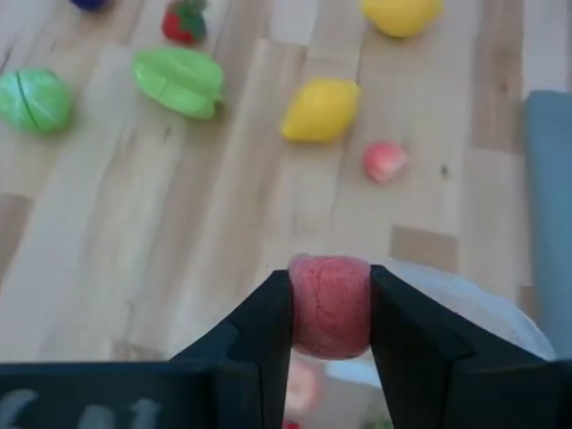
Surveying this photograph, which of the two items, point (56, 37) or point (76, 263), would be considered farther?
point (56, 37)

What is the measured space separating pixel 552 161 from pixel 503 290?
101 millimetres

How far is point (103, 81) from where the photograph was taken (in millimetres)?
325

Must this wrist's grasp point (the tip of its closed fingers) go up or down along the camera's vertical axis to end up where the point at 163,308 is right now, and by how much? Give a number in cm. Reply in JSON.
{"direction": "down", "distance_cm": 4.3}

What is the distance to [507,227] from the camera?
0.271 metres

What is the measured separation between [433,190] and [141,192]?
0.711 ft

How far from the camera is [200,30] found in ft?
1.064

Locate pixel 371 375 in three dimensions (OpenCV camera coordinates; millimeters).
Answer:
(53, 100, 237)

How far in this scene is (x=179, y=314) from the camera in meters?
0.260

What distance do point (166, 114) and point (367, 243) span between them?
0.617 ft

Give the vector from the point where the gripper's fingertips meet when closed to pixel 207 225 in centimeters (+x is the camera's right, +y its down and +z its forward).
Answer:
(-6.8, -1.2, 17.0)

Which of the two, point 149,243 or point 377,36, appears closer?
point 149,243

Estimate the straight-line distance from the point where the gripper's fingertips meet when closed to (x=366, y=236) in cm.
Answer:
16.9

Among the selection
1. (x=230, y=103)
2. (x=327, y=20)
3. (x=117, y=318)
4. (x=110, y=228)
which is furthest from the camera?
(x=327, y=20)

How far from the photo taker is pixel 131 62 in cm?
33.1

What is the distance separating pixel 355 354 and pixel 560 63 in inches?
13.46

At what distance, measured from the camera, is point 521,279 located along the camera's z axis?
0.847 ft

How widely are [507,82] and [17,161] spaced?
1.298 ft

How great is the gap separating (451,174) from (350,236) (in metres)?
0.090

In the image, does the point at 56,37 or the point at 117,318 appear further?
the point at 56,37

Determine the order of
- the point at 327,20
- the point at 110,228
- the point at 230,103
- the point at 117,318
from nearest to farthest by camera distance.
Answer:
the point at 117,318, the point at 110,228, the point at 230,103, the point at 327,20

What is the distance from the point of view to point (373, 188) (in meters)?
0.284

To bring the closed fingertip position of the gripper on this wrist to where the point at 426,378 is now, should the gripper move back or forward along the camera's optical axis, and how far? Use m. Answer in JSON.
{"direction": "back", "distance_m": 0.043}

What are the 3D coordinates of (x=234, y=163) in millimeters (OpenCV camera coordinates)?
(-39, -39, 295)

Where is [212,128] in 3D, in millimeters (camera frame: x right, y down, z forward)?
(-58, -68, 306)

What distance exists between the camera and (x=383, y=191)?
11.16 inches

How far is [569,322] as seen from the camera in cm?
23.3
